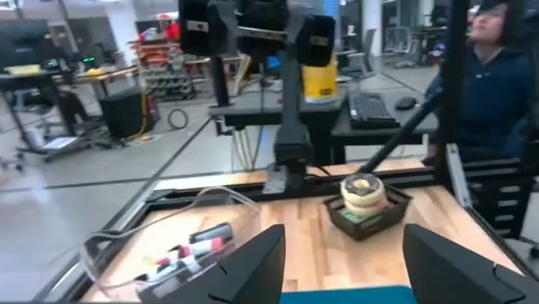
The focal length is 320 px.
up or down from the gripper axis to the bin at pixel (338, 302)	down
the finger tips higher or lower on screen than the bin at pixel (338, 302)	higher
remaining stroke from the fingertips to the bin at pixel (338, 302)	0.241 metres
